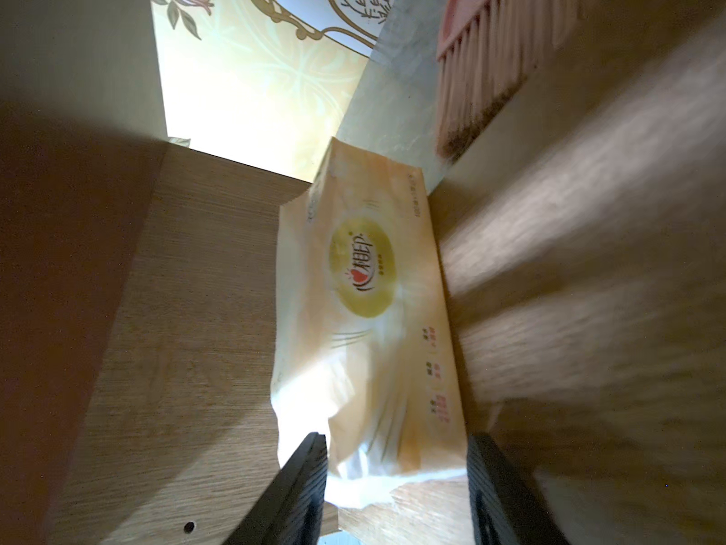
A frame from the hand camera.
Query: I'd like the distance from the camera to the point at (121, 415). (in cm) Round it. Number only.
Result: 19
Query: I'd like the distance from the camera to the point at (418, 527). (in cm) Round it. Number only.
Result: 13
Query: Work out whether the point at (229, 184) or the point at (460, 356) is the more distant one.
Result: point at (229, 184)
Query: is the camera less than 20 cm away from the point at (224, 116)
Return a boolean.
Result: false
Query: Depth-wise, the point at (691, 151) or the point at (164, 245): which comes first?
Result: point at (691, 151)
